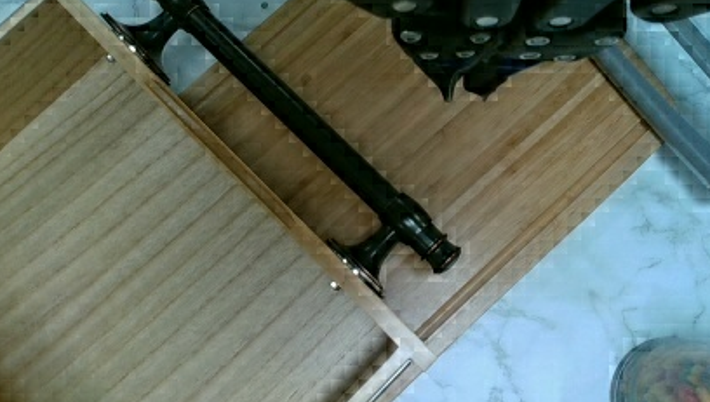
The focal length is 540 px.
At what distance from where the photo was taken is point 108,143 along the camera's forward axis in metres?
0.433

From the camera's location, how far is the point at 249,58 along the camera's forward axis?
38.8 cm

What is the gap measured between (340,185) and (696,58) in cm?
30.8

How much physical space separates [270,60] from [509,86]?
0.646 feet

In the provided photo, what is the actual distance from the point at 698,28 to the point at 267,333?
0.420 m

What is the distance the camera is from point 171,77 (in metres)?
0.451

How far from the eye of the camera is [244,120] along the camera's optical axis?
44.0 cm

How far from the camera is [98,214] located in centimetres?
42.4

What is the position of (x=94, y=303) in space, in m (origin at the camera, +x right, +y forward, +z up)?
(-0.198, 0.413, -0.078)

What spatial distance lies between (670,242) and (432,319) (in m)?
0.195

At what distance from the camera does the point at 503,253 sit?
408 mm

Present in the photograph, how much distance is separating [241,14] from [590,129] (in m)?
0.304

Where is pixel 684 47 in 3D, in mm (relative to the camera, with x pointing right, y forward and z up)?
(270, 435, 125)

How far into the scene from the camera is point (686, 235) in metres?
0.417

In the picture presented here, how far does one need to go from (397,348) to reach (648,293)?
220 mm

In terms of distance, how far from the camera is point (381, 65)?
43.9 cm

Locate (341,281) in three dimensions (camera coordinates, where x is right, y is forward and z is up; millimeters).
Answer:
(-8, 323, -48)

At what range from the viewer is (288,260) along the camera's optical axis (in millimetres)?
413
